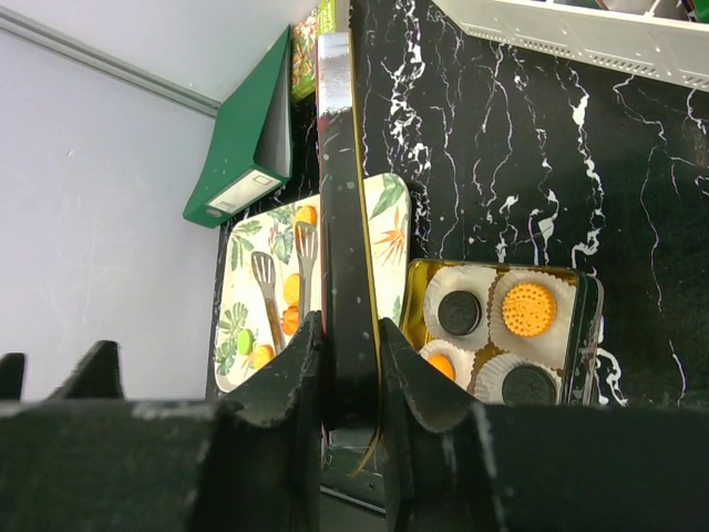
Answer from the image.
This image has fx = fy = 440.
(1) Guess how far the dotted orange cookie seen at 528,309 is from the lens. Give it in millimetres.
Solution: Looks like 380 mm.
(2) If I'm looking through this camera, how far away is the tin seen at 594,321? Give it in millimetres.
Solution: The camera is 344 mm from the tin seen at 594,321.
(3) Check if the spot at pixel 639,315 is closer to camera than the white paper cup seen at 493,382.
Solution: Yes
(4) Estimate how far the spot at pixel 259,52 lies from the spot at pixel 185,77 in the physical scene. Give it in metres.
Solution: Best guess: 0.186 m.
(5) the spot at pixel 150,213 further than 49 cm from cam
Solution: Yes
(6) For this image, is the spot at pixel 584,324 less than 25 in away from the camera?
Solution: Yes
